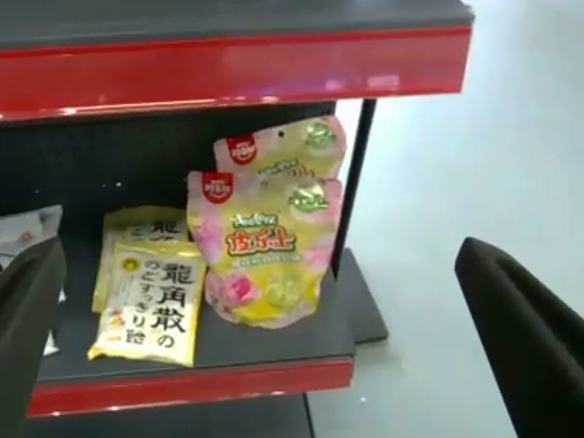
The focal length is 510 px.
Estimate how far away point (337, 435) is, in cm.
107.9
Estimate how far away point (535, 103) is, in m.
1.770
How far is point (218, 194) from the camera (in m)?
0.572
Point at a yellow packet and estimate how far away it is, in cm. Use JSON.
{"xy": [149, 317], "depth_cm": 64.9}
